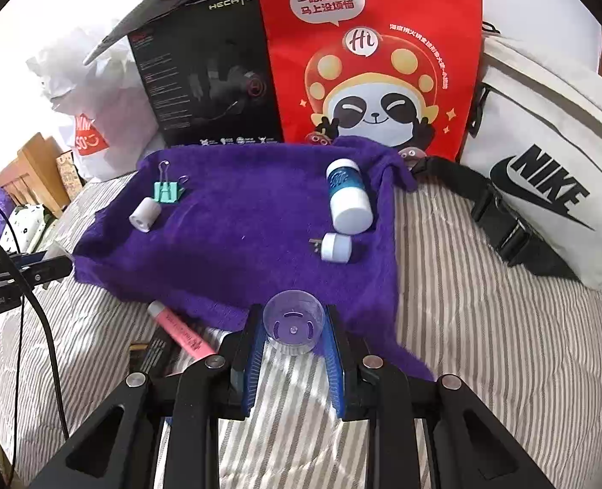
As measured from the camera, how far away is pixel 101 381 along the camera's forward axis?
0.553 feet

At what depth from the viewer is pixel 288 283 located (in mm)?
216

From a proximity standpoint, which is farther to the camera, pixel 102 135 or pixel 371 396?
pixel 102 135

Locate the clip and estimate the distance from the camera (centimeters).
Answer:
[168,190], 29.7 centimeters

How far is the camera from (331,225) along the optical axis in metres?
0.250

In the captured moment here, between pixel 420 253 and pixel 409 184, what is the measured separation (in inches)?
3.38

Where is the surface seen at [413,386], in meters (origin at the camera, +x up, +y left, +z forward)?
(-0.043, -0.034, 0.065)

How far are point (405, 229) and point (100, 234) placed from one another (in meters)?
0.343

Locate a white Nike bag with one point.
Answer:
(544, 161)

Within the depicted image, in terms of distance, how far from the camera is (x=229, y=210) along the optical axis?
280mm

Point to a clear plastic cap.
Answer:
(294, 322)

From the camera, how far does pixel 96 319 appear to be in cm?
21.2

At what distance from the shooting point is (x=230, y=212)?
0.278 metres

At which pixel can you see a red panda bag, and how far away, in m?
(374, 54), 0.207 m

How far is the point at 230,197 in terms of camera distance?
0.294m

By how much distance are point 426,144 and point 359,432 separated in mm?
299

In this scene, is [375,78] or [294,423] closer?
[294,423]

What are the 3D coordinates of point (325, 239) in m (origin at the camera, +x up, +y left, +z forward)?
(0.004, -0.020, 0.213)

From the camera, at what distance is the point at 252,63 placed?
25.5cm

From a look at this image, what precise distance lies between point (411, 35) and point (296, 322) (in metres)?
0.277
